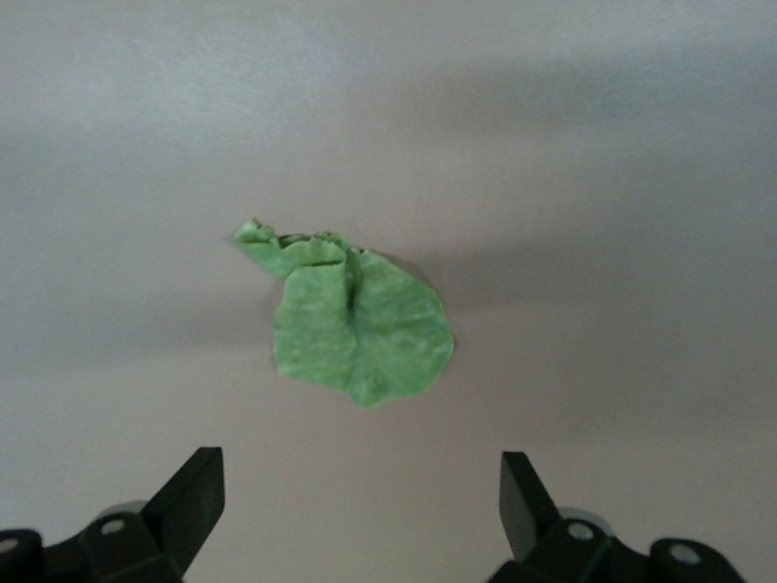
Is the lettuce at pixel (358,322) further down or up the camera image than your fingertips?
Up.
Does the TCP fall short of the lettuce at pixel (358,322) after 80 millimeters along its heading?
Yes.
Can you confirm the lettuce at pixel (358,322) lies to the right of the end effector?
No.
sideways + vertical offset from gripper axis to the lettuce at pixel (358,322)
Left: 11 millimeters, up: 35 millimeters.
